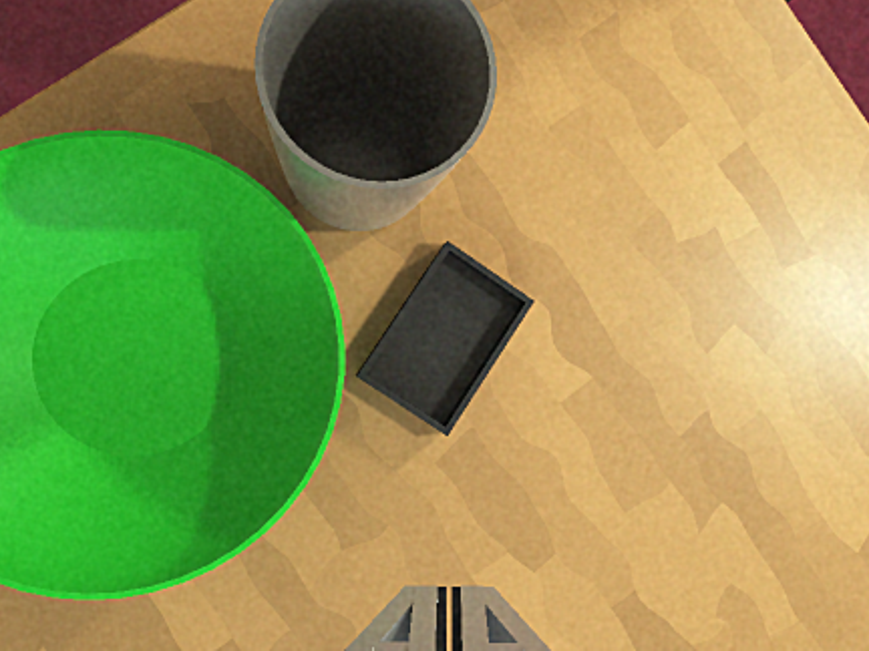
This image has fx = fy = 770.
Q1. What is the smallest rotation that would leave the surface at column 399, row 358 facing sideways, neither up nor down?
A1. About 90°.

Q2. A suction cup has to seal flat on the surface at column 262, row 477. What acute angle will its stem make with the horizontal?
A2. About 43°.

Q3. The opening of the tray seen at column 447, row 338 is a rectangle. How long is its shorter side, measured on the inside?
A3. About 4.0 centimetres.

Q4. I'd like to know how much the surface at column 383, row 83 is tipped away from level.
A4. About 87°.

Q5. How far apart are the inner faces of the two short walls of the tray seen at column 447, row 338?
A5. About 6.4 centimetres.

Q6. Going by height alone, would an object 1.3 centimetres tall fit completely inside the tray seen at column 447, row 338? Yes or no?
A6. No.

